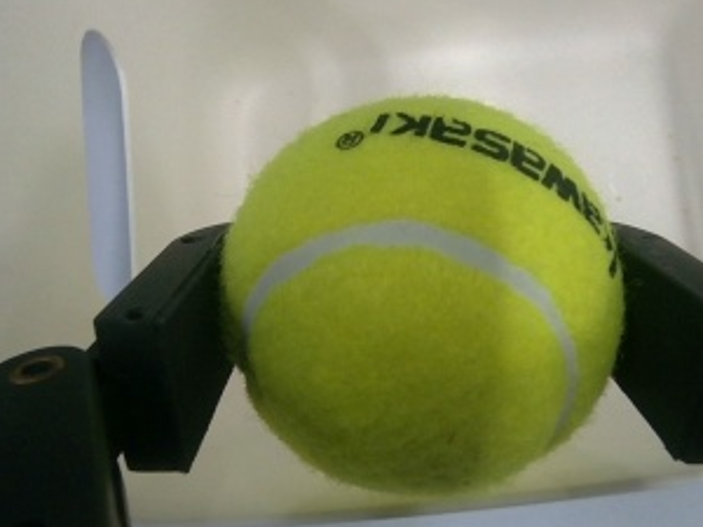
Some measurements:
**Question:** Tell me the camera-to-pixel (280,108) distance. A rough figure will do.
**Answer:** 25 cm, roughly.

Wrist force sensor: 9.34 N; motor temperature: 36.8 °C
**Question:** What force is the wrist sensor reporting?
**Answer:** 9.34 N

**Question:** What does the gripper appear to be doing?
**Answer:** It appears to be gripping a tennis ball between its two jaws.

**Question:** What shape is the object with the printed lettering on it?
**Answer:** It is round, like a sphere.

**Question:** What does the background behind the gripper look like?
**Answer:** It is a plain, smooth, off-white surface.

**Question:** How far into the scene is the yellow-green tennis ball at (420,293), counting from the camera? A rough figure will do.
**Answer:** About 7 cm.

